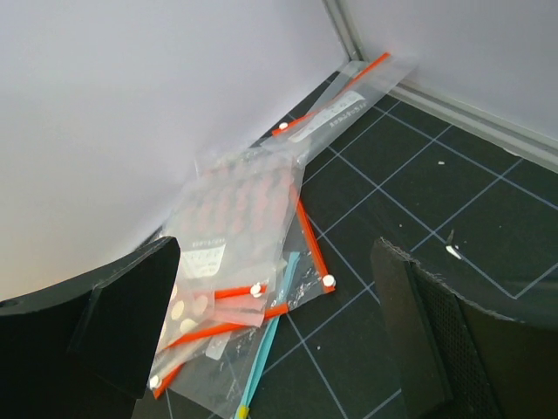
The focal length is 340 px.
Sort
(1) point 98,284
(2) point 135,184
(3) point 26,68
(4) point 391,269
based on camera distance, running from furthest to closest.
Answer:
(2) point 135,184, (3) point 26,68, (4) point 391,269, (1) point 98,284

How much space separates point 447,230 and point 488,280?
73 mm

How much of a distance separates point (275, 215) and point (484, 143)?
307mm

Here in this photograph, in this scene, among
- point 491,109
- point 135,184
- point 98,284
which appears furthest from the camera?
point 135,184

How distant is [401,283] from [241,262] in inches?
16.97

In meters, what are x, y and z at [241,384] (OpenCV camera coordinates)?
(-0.050, 0.221, 0.429)

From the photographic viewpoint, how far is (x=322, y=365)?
394mm

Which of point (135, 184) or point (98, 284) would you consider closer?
point (98, 284)

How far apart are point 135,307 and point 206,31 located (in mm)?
591

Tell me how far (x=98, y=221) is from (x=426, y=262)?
2.007ft

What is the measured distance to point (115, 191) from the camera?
0.669 metres

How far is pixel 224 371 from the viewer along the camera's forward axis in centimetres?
45.1

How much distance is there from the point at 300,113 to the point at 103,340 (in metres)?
0.646

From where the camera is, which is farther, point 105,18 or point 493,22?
point 105,18

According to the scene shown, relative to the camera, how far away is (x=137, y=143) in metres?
0.636

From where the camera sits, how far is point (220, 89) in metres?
0.649

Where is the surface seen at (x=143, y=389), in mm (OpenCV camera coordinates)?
(-47, 62, 115)

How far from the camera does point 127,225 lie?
72.0 centimetres

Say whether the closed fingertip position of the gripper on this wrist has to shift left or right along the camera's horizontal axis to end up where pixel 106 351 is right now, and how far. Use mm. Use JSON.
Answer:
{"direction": "left", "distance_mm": 43}

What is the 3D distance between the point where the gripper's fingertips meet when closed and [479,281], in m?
0.303

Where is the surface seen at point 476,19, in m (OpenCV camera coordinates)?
(0.233, -0.225, 0.401)

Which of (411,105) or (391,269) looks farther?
(411,105)

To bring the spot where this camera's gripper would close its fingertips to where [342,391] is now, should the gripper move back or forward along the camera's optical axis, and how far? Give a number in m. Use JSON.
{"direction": "forward", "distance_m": 0.218}

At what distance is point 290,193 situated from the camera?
551 mm

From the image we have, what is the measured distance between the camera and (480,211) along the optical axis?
396 millimetres

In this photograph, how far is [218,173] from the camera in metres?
0.678

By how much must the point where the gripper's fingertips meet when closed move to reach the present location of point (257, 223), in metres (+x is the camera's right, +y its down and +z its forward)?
(-0.034, 0.006, 0.408)
